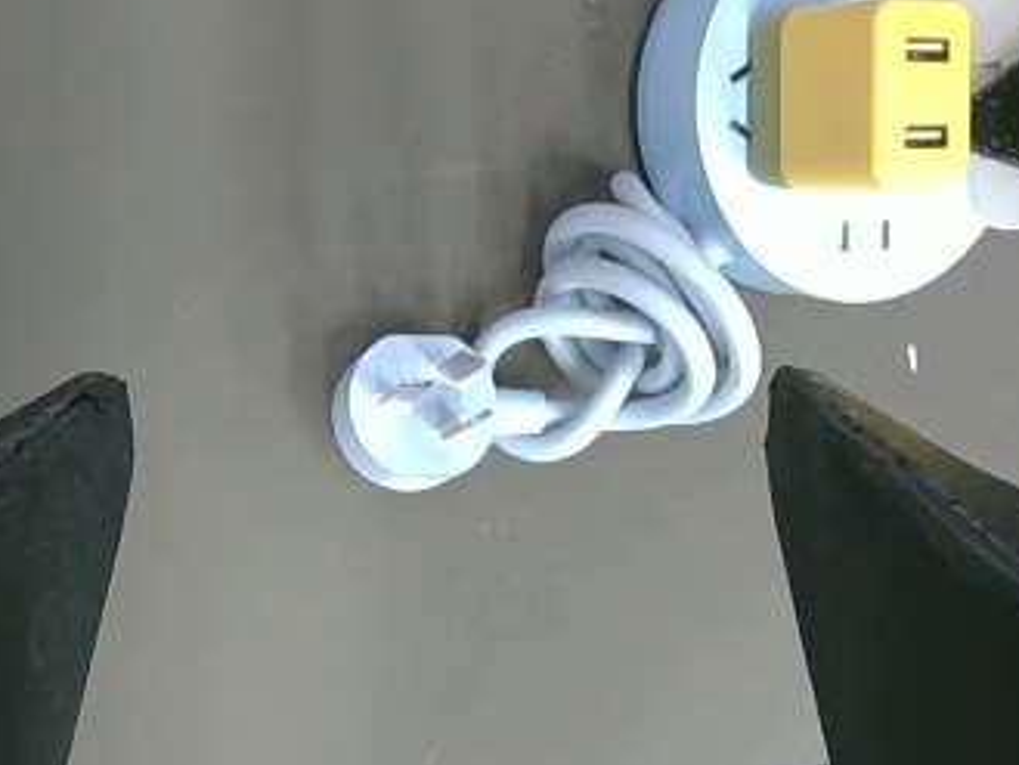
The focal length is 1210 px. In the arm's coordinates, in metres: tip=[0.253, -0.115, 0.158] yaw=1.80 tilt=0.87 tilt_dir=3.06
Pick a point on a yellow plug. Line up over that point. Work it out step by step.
Yellow plug: at (871, 72)
Going straight down, the gripper lands at: (247, 296)
Error right in the picture ≈ 0.116 m
Error up in the picture ≈ 0.048 m
Picture right, in the arm's axes = (cos(yaw), sin(yaw)) = (cos(1.80), sin(1.80)) = (-0.227, 0.974)
Picture up, in the arm's axes = (-sin(yaw), cos(yaw)) = (-0.974, -0.227)
Move = error right × picture right + error up × picture up = 0.116 × (-0.227, 0.974) + 0.048 × (-0.974, -0.227) = (-0.073, 0.102) m
Target = tip + move = (0.253, -0.115) + (-0.073, 0.102) = (0.180, -0.013) m
Length of the move = √((-0.073)² + 0.102²) = 0.125 m
Already lined up (within 0.02 m)? 0.125 ≥ 0.02, so no
